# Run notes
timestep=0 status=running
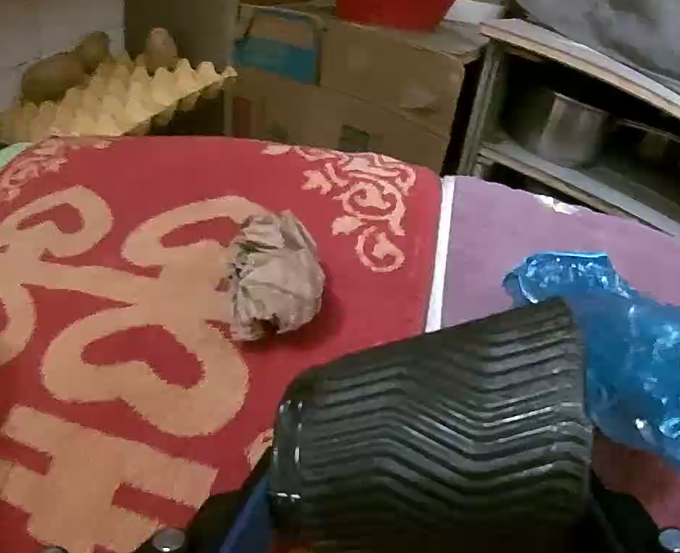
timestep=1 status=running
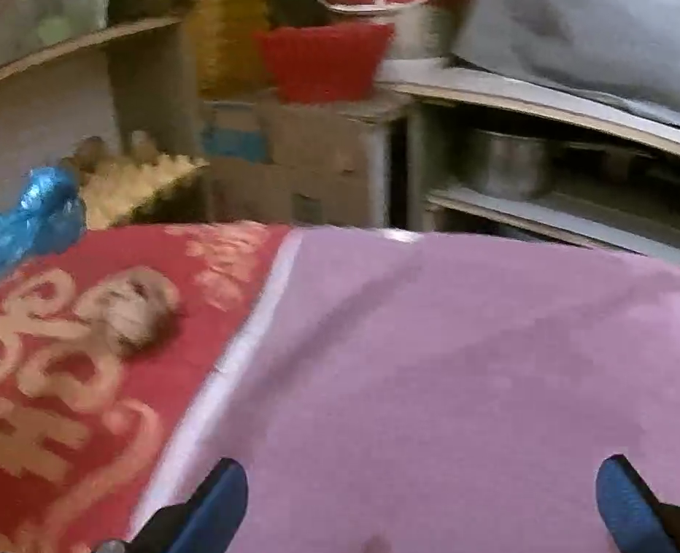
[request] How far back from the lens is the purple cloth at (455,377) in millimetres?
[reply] 233mm
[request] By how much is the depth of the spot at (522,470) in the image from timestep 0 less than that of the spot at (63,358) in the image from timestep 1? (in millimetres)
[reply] 196mm
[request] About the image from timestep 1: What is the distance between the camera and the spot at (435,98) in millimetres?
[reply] 629mm
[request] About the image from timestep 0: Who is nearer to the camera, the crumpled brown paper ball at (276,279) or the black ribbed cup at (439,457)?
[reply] The black ribbed cup
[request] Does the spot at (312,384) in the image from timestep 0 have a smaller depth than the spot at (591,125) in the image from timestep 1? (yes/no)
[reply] Yes
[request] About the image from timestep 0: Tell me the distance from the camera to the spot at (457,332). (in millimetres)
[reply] 105mm
